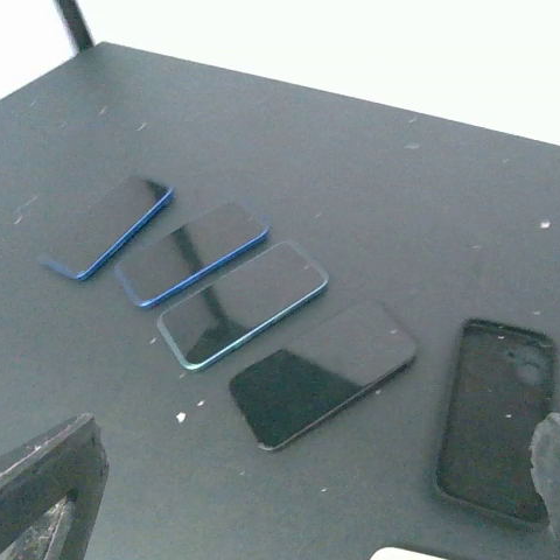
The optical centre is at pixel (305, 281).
> Estimate the camera-relative 3D coordinates of the blue phone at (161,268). Units: inches. Axes: x right, y down, z forward.
(-5.5, -0.5, 17.5)
